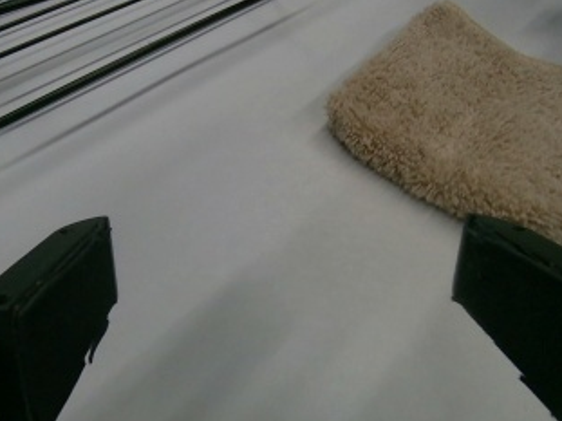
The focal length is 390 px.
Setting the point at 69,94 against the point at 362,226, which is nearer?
the point at 362,226

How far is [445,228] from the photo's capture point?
0.18 meters

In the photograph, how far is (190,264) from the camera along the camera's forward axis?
154 millimetres

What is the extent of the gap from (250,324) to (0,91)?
17.7cm

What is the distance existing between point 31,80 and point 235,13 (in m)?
0.13

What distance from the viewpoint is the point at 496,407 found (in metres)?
0.14

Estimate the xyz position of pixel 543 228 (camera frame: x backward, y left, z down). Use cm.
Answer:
(-16.5, -10.4, 0.7)

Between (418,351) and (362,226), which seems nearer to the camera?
(418,351)

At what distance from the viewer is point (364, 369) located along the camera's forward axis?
142mm

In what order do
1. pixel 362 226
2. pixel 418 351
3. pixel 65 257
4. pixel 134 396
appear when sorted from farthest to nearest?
1. pixel 362 226
2. pixel 418 351
3. pixel 134 396
4. pixel 65 257

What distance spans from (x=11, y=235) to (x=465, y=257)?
0.16m

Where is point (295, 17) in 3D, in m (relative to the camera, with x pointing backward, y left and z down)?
(-0.256, -0.009, -0.126)

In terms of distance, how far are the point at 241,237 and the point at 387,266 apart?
0.06 meters

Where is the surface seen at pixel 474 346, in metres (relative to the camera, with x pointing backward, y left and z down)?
(-0.152, -0.071, 0.050)

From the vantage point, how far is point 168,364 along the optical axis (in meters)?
0.13

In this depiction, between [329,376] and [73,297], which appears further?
[329,376]

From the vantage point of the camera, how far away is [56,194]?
0.535 ft

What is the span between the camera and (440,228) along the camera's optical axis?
0.18 m

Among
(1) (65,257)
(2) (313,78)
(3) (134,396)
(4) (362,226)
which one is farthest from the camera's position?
(2) (313,78)

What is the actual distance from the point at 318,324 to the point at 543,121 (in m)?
0.15

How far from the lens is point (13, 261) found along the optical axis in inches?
5.68

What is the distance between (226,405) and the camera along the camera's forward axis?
0.13m

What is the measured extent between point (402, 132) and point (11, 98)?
7.68 inches
